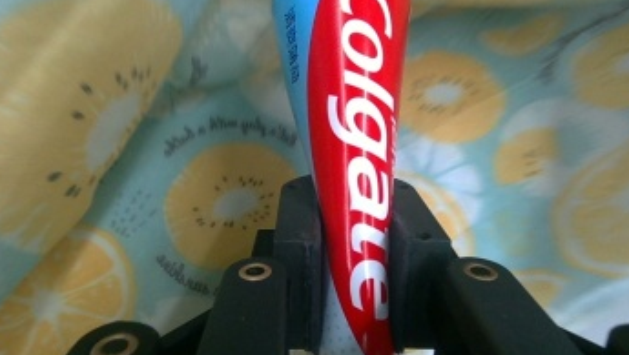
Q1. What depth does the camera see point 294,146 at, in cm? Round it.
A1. About 15 cm.

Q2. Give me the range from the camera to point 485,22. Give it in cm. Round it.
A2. About 18 cm.

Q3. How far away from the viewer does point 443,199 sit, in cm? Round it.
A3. About 15 cm.

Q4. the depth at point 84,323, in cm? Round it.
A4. About 12 cm.

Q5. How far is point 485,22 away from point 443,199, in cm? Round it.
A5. About 9 cm.

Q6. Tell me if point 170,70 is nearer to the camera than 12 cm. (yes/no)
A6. No.

